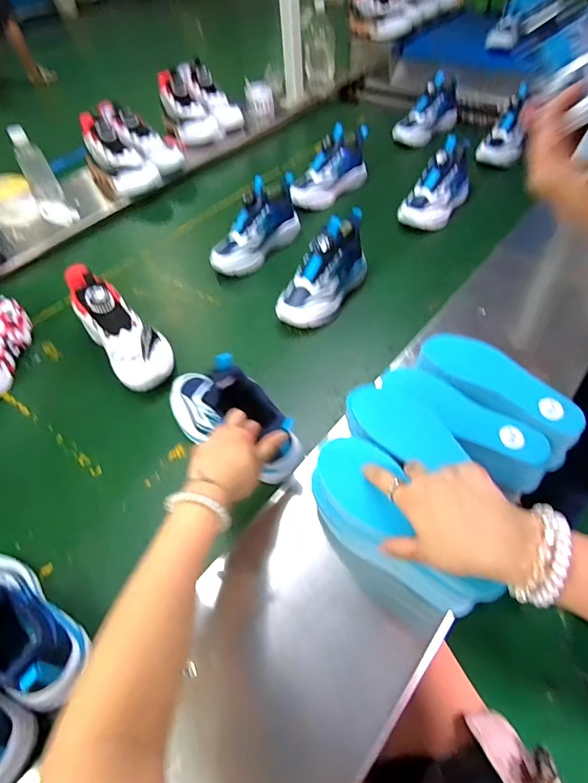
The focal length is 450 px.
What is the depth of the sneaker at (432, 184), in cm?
94.9
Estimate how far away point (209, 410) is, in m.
0.55
